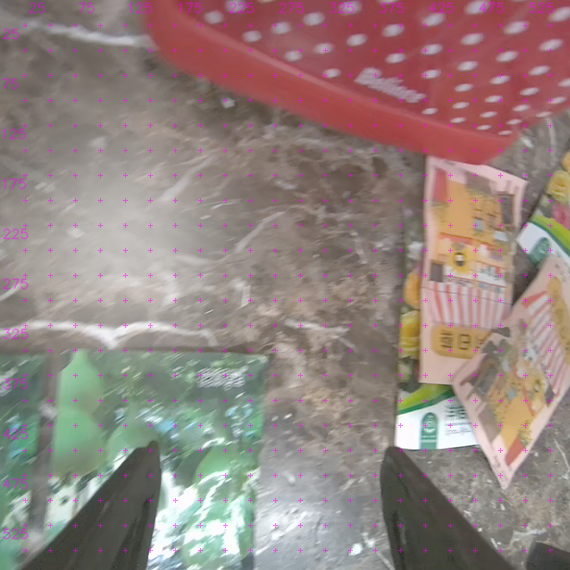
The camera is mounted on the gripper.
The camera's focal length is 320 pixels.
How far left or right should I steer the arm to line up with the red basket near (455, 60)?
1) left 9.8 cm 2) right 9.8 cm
2) right 9.8 cm
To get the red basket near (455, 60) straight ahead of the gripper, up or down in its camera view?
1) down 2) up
2) up
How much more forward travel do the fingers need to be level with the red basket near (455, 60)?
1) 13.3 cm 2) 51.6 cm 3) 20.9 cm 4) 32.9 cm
1) 13.3 cm
